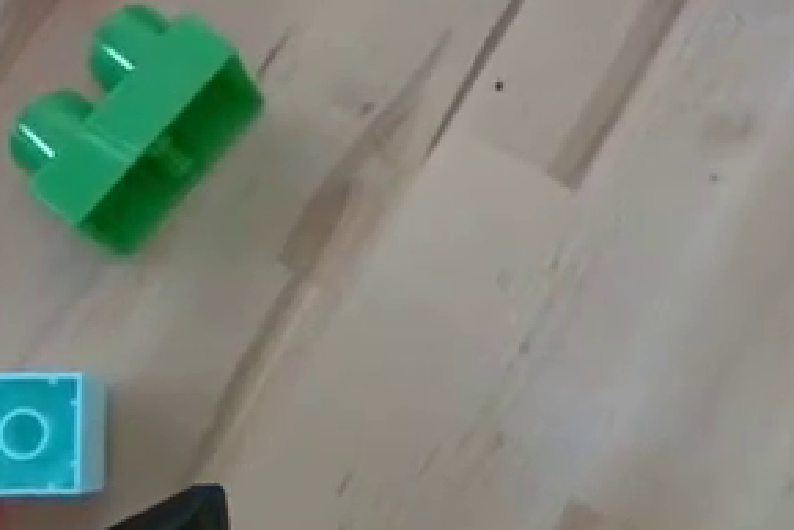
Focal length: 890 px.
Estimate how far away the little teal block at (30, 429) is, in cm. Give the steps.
Real span ≈ 3.2 cm
Opposite edges: (30, 372), (30, 495)
Span in pixels = 495 - 372 = 123 px
Depth = focal length × real span / span in pixels = 890 × 3.2 / 123 = 23.2 cm
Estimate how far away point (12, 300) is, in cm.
25.7
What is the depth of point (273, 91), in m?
0.27
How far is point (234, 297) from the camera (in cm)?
26.1
